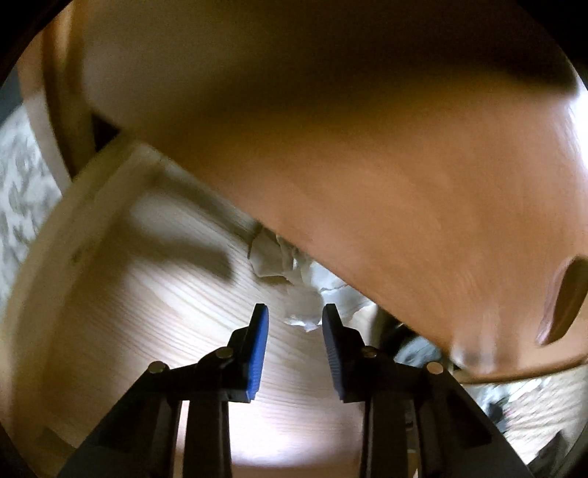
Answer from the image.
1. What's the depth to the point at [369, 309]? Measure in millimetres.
215 mm
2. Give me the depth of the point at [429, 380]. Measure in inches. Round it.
2 in
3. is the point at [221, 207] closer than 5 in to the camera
no
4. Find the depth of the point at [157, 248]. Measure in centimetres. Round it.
13 cm
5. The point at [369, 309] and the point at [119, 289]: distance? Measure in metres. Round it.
0.22 m
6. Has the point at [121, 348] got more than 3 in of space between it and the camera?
yes
